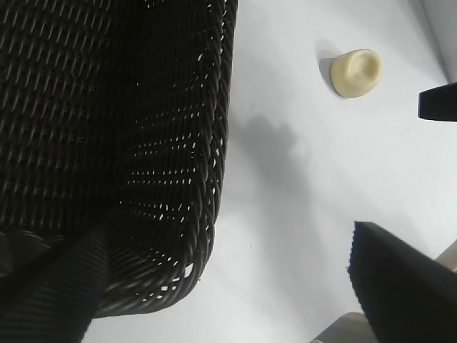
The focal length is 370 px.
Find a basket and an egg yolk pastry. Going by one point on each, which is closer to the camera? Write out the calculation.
Basket: at (213, 107), depth: about 24.1 cm
Egg yolk pastry: at (357, 73), depth: about 41.2 cm
Depths: 24.1 < 41.2
Answer: basket
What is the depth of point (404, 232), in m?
0.47
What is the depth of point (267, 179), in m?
0.39
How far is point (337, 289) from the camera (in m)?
0.42
